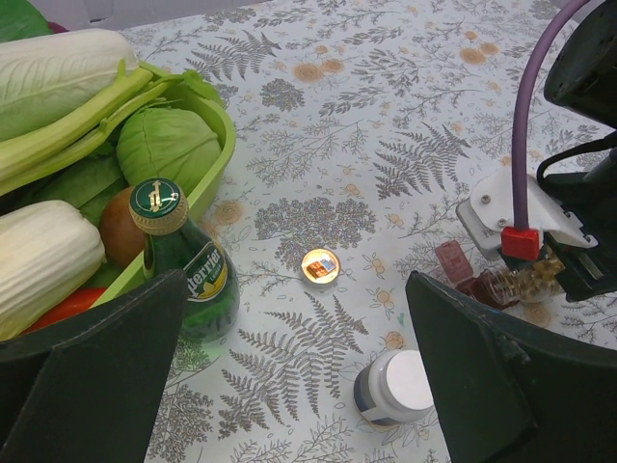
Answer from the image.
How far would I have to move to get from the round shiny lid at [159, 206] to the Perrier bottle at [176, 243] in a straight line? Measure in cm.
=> The round shiny lid at [159, 206] and the Perrier bottle at [176, 243] are 3.3 cm apart.
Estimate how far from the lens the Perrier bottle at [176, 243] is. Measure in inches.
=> Along the camera's viewing axis, the Perrier bottle at [176, 243] is 8.4 in out.
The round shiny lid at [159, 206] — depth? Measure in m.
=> From the viewpoint of this photo, the round shiny lid at [159, 206] is 0.187 m away.
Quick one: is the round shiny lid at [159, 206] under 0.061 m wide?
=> Yes.
